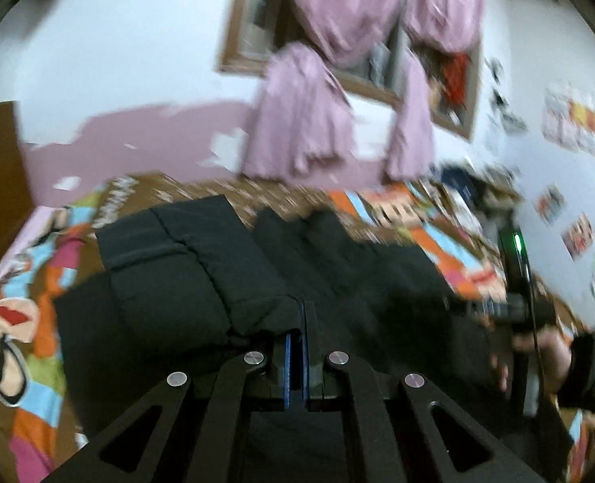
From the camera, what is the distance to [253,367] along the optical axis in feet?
0.226

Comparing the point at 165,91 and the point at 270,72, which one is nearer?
the point at 165,91

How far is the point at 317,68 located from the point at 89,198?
91.6cm

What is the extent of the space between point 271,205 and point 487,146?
2149mm

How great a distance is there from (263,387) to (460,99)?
78.80 inches

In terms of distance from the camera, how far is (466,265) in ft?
2.289

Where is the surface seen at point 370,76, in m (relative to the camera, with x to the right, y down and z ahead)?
(0.378, -0.855, 1.028)

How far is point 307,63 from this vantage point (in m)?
0.782

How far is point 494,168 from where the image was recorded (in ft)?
5.414

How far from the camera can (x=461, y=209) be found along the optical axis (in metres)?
1.113

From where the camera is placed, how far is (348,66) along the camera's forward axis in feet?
3.113

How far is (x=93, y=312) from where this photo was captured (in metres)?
0.124

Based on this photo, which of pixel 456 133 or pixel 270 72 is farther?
pixel 456 133

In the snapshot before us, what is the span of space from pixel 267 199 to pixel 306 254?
16.16 inches

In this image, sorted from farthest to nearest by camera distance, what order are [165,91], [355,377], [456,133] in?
[456,133] → [165,91] → [355,377]

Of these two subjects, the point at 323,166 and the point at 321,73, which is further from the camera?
the point at 323,166

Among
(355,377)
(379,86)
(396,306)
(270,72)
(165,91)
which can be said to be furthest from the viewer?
(379,86)

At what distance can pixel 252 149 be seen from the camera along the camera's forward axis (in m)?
0.890

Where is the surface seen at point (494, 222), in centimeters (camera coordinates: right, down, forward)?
(204.4, -20.9, 195.8)

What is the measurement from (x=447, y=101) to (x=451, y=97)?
0.187ft

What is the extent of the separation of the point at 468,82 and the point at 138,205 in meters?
2.131

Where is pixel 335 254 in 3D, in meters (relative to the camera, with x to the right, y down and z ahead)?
(0.064, 0.021, 0.415)

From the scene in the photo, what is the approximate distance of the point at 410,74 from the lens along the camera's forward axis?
0.986 meters
